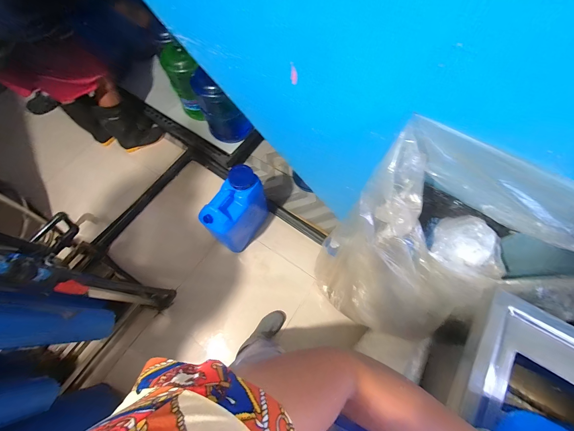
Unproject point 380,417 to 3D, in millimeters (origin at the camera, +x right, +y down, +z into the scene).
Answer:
(108, 233, 296)

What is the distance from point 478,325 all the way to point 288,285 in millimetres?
1002

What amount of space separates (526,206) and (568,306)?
247mm

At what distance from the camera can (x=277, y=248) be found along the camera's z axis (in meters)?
1.503

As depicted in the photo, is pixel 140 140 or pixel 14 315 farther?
pixel 140 140

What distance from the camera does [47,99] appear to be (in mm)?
1979

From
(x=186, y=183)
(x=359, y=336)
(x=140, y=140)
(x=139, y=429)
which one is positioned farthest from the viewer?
(x=140, y=140)

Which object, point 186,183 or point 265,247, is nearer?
point 265,247

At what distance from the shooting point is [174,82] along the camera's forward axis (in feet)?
4.636

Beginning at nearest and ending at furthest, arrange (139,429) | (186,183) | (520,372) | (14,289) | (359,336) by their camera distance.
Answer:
(139,429) → (14,289) → (520,372) → (359,336) → (186,183)

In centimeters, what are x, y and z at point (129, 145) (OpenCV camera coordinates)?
(-109.7, -48.4, 178.6)

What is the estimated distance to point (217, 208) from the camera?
1.147m

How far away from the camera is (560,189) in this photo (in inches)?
19.41

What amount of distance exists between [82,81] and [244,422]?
214.4 centimetres

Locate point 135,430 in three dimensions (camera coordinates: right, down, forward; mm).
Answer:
(-92, 132, 156)

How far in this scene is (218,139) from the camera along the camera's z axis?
150.7 cm

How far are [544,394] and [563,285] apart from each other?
14.84 inches

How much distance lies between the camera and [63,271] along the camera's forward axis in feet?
2.196

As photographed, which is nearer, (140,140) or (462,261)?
(462,261)

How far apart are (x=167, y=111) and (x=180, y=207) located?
735 millimetres

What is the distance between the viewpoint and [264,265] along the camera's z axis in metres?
1.465

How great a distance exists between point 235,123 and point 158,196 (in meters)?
0.701

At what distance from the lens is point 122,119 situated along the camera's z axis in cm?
162.4
